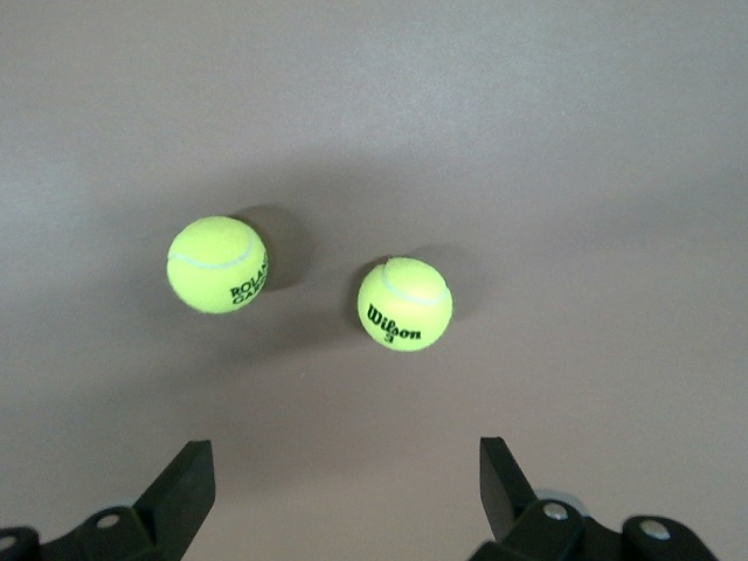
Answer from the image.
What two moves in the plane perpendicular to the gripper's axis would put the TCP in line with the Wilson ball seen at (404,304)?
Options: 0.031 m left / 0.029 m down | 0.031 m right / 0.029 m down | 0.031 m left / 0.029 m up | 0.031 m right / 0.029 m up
0.031 m right / 0.029 m up
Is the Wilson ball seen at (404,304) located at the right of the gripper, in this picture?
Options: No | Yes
Yes
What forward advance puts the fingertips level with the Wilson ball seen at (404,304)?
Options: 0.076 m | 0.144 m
0.144 m
